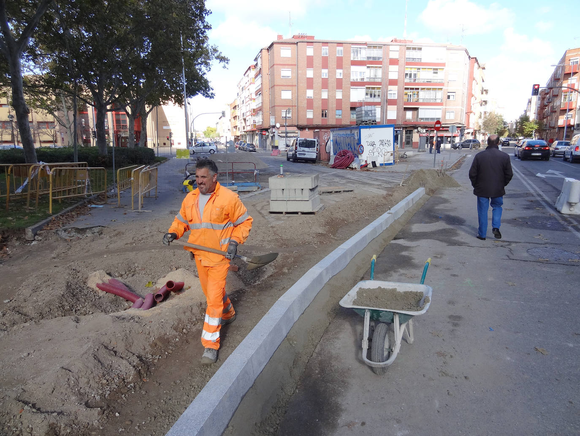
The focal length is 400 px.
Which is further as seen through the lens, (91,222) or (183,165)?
(183,165)

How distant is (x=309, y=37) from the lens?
203ft

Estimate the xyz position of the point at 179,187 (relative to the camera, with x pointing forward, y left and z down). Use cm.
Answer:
(1686, 468, -130)

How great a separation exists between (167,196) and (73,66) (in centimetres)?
1044

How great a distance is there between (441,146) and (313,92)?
2229 centimetres

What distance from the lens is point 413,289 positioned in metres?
3.82

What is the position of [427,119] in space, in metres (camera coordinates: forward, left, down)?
(63.97, -22.10, -15.70)

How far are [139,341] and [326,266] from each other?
8.03 ft

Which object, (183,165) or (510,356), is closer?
(510,356)

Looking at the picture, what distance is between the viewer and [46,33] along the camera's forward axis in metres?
17.5

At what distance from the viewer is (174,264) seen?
6.18 m

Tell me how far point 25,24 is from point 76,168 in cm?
1039

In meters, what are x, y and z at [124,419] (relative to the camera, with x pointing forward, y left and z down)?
(2.73, 1.13, 1.38)

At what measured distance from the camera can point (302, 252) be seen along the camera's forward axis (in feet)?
22.5

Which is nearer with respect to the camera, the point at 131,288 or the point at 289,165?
the point at 131,288

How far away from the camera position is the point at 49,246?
7195mm

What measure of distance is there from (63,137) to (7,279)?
6423 centimetres

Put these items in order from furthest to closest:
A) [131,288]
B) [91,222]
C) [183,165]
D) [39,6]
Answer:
[183,165] > [39,6] > [91,222] > [131,288]

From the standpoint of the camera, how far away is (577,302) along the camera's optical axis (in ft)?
15.0

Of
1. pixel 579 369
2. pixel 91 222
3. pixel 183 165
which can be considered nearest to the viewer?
pixel 579 369

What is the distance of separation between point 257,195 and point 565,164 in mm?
24286

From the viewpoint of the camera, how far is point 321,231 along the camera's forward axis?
27.4ft

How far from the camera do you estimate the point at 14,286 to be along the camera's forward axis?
5238 mm
